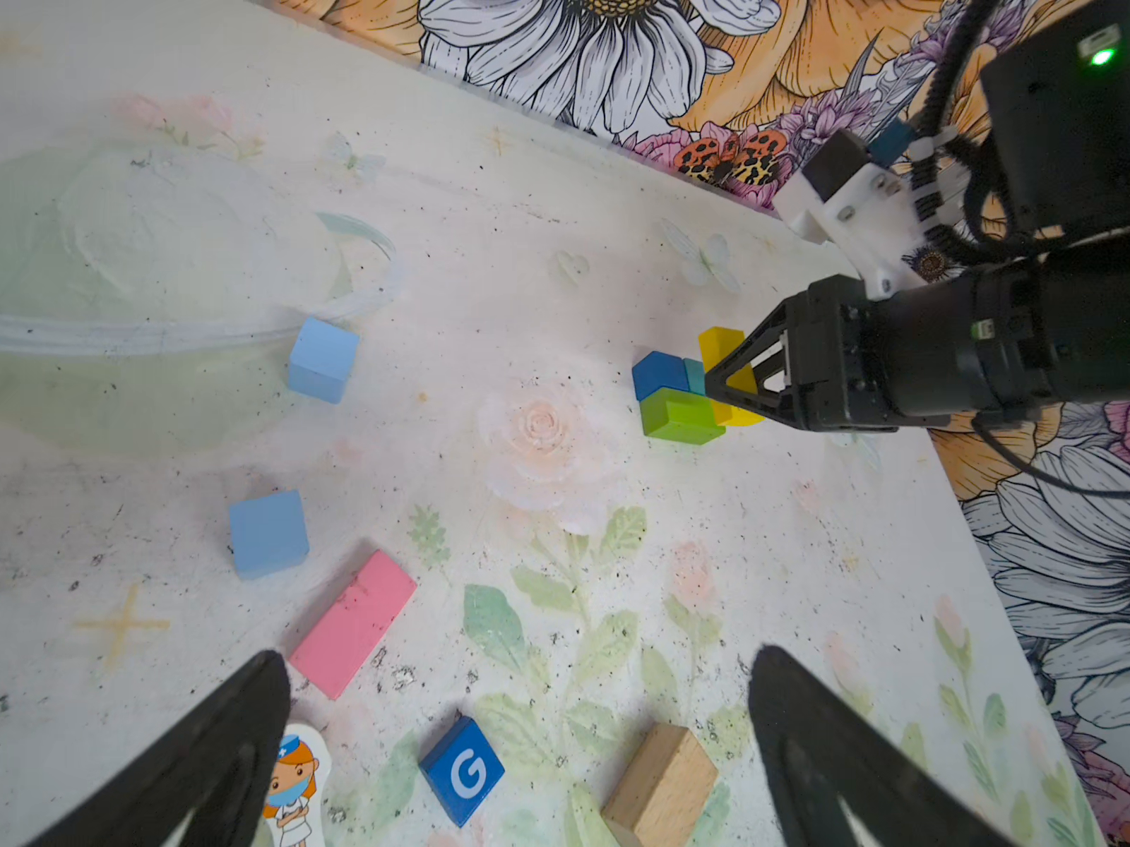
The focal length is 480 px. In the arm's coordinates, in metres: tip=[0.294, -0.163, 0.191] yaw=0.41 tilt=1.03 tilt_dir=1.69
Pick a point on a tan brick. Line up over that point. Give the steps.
Tan brick: at (662, 784)
Spot straight below the gripper: (362, 684)
Gap right in the image ≈ 0.157 m
Gap up in the image ≈ -0.045 m
Image right, in the arm's axes = (cos(yaw), sin(yaw)) = (cos(0.41), sin(0.41)) = (0.917, 0.399)
Image up, in the arm's axes = (-sin(yaw), cos(yaw)) = (-0.399, 0.917)
Move = gap right × image right + gap up × image up = 0.157 × (0.917, 0.399) + (-0.045) × (-0.399, 0.917) = (0.162, 0.021) m
Goal = tip + move = (0.294, -0.163) + (0.162, 0.021) = (0.456, -0.142) m
Length of the move = √(0.162² + 0.021²) = 0.163 m
Lined up before the move (within 0.02 m)? 0.163 ≥ 0.02, so no
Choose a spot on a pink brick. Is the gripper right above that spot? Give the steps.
Pink brick: at (353, 623)
Spot straight below the gripper: (362, 684)
Gap right in the image ≈ -0.011 m
Gap up in the image ≈ 0.025 m
Image right, in the arm's axes = (cos(yaw), sin(yaw)) = (cos(0.41), sin(0.41)) = (0.917, 0.399)
Image up, in the arm's axes = (-sin(yaw), cos(yaw)) = (-0.399, 0.917)
Move = gap right × image right + gap up × image up = -0.011 × (0.917, 0.399) + 0.025 × (-0.399, 0.917) = (-0.020, 0.019) m
Goal = tip + move = (0.294, -0.163) + (-0.020, 0.019) = (0.274, -0.144) m
Length of the move = √((-0.020)² + 0.019²) = 0.028 m
Lined up (within 0.02 m)? 0.028 ≥ 0.02, so no
